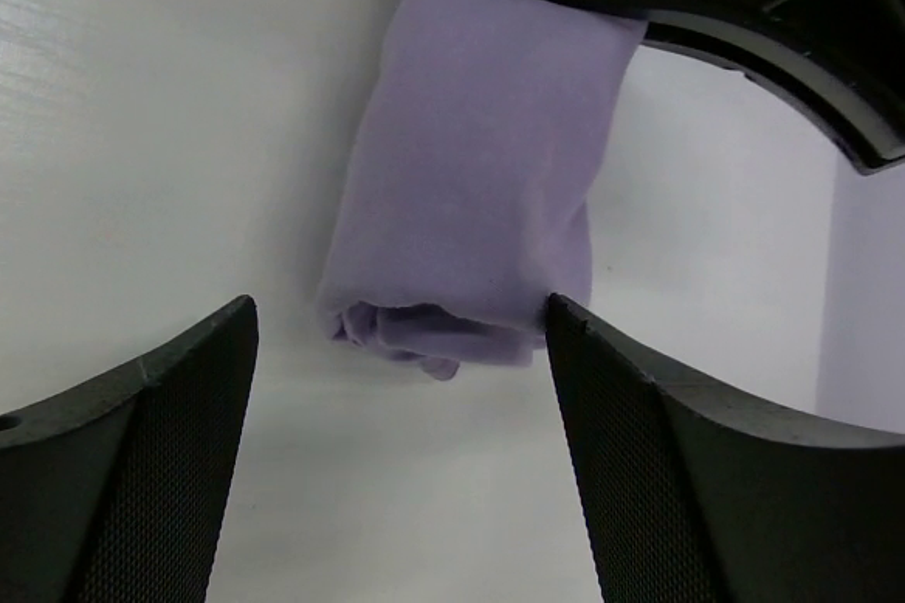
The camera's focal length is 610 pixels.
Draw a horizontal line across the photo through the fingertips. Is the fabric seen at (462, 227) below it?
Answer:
no
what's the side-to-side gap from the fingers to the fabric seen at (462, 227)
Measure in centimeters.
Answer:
right by 1.5 cm
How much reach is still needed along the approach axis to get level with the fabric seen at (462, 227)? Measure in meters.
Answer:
about 0.008 m
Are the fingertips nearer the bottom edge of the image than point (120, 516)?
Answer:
no
